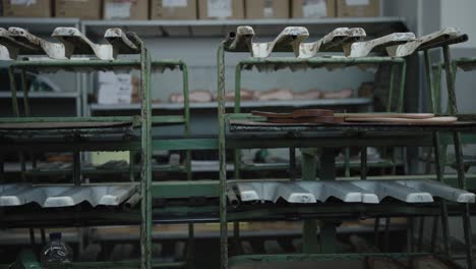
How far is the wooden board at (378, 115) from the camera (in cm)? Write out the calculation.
Edges: (334, 115), (434, 115)
Real size ≈ 31.5 cm
Size in pixels = 434 − 334 = 100 px
Focal length ≈ 530 px
Depth = focal length × real size ÷ size in pixels = 530 × 31.5 ÷ 100 = 166.9 cm
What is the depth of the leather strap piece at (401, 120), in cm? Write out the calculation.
Edges: (344, 120), (457, 120)
Real size ≈ 33.4 cm
Size in pixels = 457 − 344 = 113 px
Depth = focal length × real size ÷ size in pixels = 530 × 33.4 ÷ 113 = 156.7 cm
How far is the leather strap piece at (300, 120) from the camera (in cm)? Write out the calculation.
Edges: (267, 120), (344, 120)
Real size ≈ 22.6 cm
Size in pixels = 344 − 267 = 77 px
Depth = focal length × real size ÷ size in pixels = 530 × 22.6 ÷ 77 = 155.6 cm
